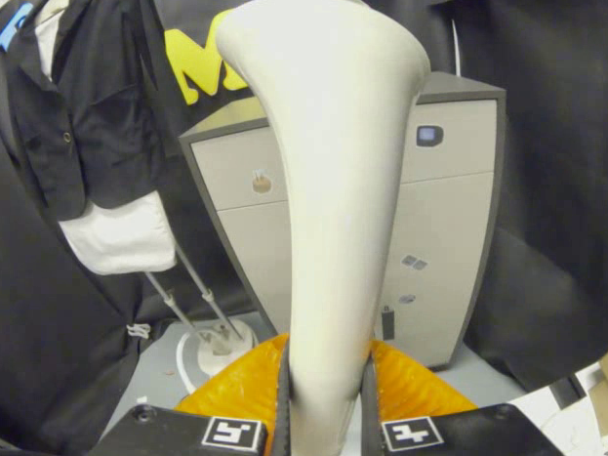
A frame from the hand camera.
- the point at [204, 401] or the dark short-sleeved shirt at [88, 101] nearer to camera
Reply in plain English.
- Going with the point at [204, 401].
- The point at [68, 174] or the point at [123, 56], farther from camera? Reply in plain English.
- The farther one is the point at [68, 174].
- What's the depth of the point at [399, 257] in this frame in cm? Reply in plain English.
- It's roughly 33.6 centimetres from the lens.
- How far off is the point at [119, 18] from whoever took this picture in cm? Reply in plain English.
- Roughly 25.2 centimetres from the viewpoint.
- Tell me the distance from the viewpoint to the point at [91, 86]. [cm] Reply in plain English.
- About 29.4 centimetres.
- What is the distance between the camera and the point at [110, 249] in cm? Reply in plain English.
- 44.4 centimetres, roughly.
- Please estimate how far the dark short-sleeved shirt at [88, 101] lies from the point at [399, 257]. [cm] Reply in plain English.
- It comes to 45.2 centimetres.
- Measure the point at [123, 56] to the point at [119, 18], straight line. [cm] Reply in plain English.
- 6.7 centimetres
